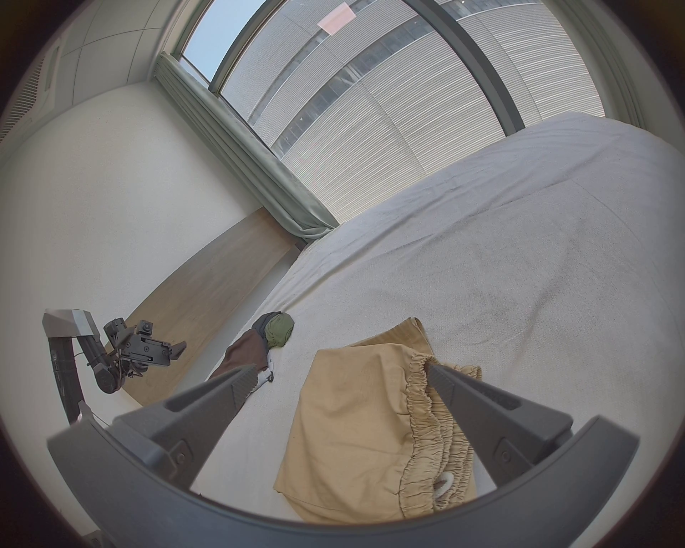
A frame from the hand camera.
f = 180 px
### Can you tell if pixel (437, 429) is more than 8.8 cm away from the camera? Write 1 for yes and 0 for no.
1

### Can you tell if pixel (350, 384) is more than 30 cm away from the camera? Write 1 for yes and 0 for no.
0

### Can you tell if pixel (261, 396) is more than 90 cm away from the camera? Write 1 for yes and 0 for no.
0

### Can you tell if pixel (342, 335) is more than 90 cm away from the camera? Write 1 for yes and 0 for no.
0

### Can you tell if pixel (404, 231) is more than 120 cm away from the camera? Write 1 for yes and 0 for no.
0

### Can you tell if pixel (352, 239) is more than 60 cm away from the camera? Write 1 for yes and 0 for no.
1

